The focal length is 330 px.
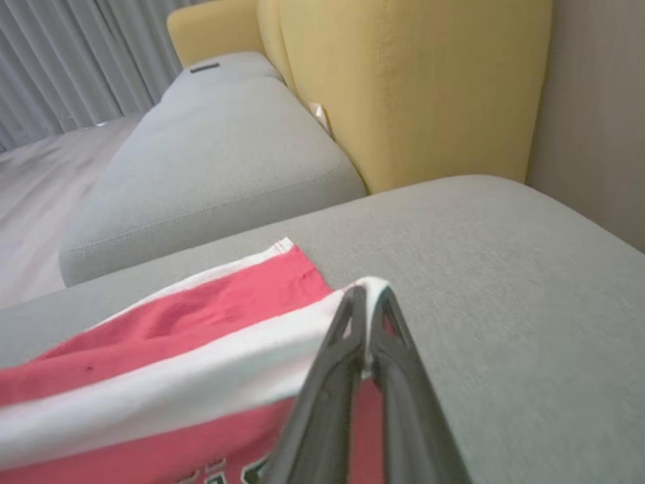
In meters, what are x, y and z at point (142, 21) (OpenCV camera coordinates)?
(-1.530, -1.881, 3.098)

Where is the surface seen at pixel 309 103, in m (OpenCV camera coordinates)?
(-0.036, -0.413, 1.039)

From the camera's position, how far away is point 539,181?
607mm

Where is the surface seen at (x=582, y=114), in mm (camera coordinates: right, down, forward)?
(414, -206, 489)

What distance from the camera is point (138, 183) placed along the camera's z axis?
0.68 m

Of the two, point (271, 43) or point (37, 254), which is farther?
point (271, 43)

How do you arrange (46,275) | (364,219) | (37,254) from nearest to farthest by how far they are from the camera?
(364,219) < (46,275) < (37,254)

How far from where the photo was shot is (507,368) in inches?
7.82

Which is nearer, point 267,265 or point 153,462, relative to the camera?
point 153,462

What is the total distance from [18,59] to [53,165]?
1351mm

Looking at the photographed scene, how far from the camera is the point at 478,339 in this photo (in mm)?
221

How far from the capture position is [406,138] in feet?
1.77

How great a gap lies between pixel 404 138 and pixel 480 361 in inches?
16.41

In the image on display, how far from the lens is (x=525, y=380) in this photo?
190 mm

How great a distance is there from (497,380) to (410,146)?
1.411 feet

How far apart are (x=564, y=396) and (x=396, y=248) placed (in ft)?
0.61

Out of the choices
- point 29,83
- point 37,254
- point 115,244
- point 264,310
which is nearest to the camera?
point 264,310

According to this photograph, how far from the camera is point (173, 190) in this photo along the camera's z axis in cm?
63.6

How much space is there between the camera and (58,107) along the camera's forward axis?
328.5 cm

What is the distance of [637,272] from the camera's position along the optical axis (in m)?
0.24

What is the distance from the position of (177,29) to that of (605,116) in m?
2.80

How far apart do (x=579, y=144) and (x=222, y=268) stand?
1.913 ft
